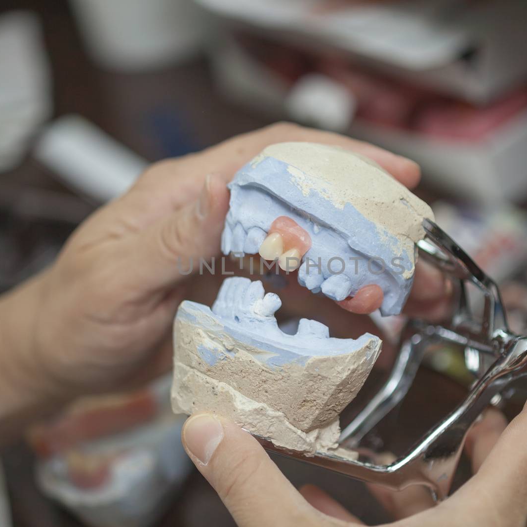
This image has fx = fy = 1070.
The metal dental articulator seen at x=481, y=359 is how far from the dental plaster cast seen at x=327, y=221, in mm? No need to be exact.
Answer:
95 millimetres.
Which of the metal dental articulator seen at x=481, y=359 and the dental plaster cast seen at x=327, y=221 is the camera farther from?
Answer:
The metal dental articulator.
